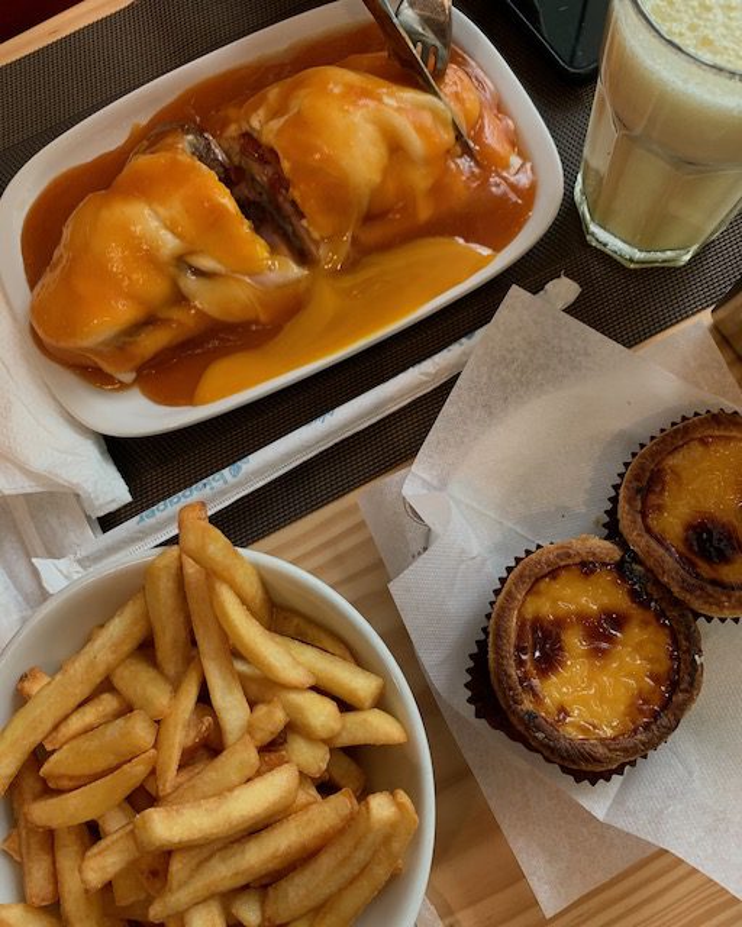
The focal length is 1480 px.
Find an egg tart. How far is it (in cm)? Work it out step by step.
Position in the image: (590, 655)
Endpoints: (541, 548), (636, 756)
Apparent size = sqrt((636 - 541)^2 + (756 - 548)^2) = 229 px
True size: about 7.5 cm
Distance = focal length * true size / apparent size = 1480 * 7.5 / 229 = 48.5 cm
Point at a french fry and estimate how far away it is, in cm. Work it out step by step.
Position in the image: (260, 853)
Endpoints: (149, 914), (355, 801)
Apparent size = sqrt((355 - 149)^2 + (914 - 801)^2) = 235 px
True size: about 6.8 cm
Distance = focal length * true size / apparent size = 1480 * 6.8 / 235 = 42.8 cm
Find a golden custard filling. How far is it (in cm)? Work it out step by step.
Position in the image: (593, 653)
Endpoints: (549, 572), (635, 730)
Apparent size = sqrt((635 - 549)^2 + (730 - 572)^2) = 180 px
True size: about 5.9 cm
Distance = focal length * true size / apparent size = 1480 * 5.9 / 180 = 48.5 cm
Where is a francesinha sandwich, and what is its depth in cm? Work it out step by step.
Position in the image: (270, 210)
Endpoints: (31, 315), (496, 110)
Apparent size = sqrt((496 - 31)^2 + (315 - 110)^2) = 508 px
True size: about 18.5 cm
Distance = focal length * true size / apparent size = 1480 * 18.5 / 508 = 53.9 cm
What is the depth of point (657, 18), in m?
0.474
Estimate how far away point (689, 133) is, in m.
0.491
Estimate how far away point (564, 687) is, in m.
0.483
